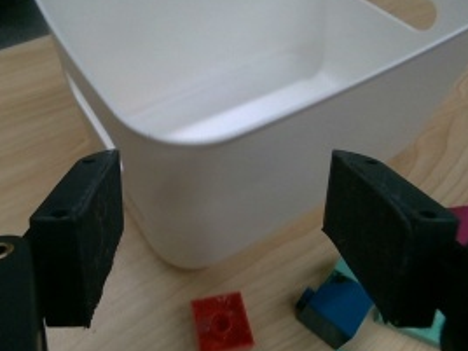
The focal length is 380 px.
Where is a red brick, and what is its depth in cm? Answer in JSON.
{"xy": [220, 324], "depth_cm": 22.6}
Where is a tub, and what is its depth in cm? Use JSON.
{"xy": [271, 79], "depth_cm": 38.0}
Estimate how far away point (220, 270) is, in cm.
26.5
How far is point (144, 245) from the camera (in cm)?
27.7
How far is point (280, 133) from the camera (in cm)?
16.2
